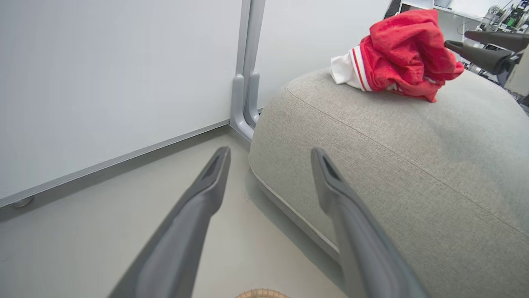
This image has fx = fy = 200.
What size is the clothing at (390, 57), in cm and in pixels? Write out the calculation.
Real span ≈ 14.2 cm
Endpoints: (374, 24), (409, 96)
Span in the image = sqrt((409 - 374)^2 + (96 - 24)^2) = 80 px
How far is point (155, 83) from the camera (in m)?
0.482
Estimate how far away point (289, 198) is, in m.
0.441
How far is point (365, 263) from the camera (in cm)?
6.5
